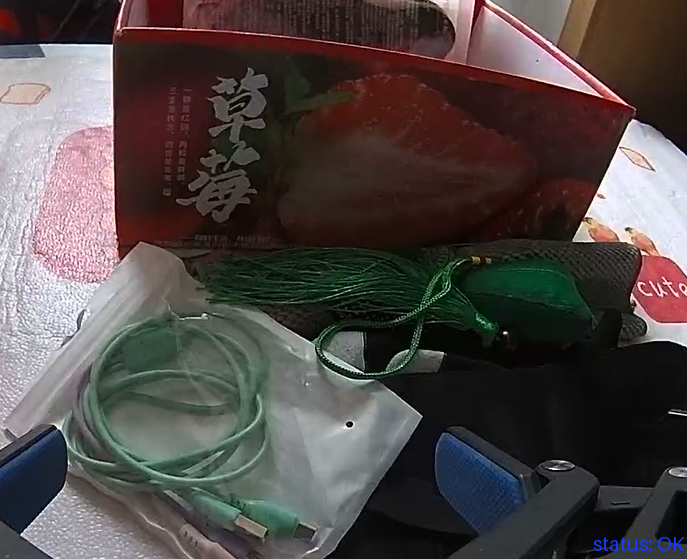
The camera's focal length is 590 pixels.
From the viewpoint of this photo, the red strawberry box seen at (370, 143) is 29.7 cm away.
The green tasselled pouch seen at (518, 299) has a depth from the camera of 26.2 cm.
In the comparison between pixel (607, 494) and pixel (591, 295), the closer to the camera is pixel (607, 494).
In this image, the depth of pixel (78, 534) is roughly 18.6 cm.
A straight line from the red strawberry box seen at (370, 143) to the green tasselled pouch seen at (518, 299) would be 10.9 cm long.
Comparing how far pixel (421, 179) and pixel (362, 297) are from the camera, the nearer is pixel (362, 297).
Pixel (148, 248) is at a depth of 26.6 cm.
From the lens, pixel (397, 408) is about 23.1 cm away.
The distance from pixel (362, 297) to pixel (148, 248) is 10.4 cm.
